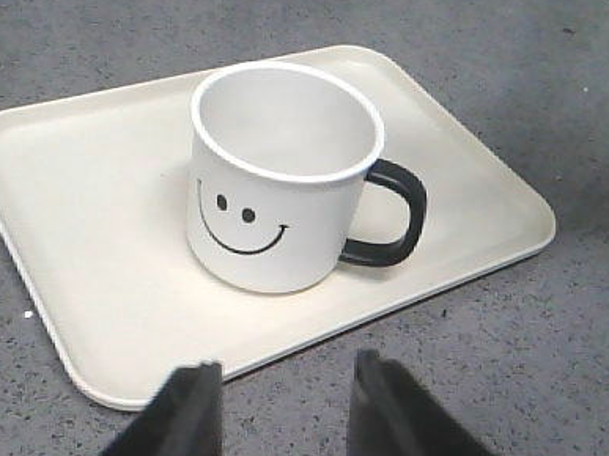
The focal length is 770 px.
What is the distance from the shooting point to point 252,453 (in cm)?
33.7

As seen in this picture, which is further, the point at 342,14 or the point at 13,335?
the point at 342,14

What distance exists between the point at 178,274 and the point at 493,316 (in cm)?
17.1

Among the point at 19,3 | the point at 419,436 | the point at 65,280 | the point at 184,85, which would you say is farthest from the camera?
the point at 19,3

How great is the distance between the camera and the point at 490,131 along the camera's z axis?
0.549m

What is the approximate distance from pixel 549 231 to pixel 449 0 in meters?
0.297

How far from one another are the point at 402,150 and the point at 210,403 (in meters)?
0.416

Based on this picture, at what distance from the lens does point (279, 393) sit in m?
0.361

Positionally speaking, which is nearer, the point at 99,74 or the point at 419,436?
the point at 419,436

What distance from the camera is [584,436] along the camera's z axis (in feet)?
1.238

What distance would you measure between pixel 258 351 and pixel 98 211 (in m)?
0.123

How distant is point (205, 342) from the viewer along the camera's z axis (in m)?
0.371

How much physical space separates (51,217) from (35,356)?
8.8 cm

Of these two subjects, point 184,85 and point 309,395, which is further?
point 184,85

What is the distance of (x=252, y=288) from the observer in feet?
1.289

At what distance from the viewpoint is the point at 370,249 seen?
0.403m

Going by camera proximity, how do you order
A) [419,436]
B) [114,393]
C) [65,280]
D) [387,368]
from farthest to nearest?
[65,280] > [114,393] > [387,368] > [419,436]

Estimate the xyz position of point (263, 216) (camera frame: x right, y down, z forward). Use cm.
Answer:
(-1.9, -0.5, 35.7)

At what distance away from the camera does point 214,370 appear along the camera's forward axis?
12.0cm

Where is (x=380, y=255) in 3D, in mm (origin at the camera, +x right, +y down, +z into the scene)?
(39, 14, 401)

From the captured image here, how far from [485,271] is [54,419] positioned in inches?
9.36

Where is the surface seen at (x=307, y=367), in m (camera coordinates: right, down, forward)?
(0.001, 0.068, 0.375)

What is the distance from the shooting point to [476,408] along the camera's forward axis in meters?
0.377
